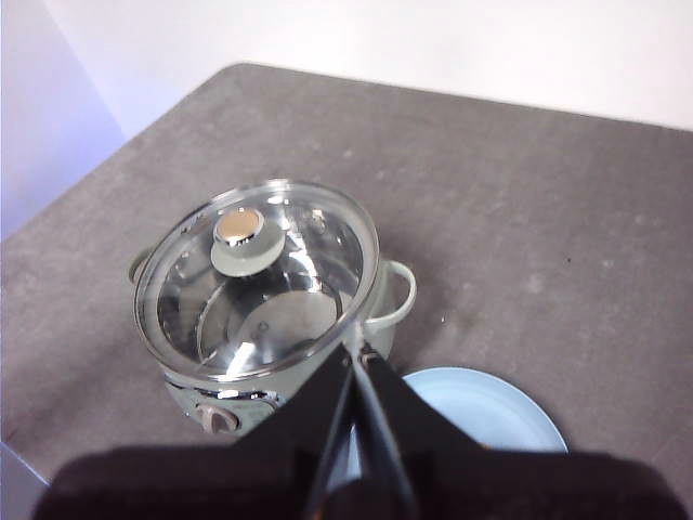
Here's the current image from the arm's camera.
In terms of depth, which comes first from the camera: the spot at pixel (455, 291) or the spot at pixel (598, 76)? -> spot at pixel (455, 291)
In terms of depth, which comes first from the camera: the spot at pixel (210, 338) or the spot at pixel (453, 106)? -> spot at pixel (210, 338)
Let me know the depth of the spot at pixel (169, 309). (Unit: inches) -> 19.6
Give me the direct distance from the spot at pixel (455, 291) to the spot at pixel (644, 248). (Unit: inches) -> 8.8
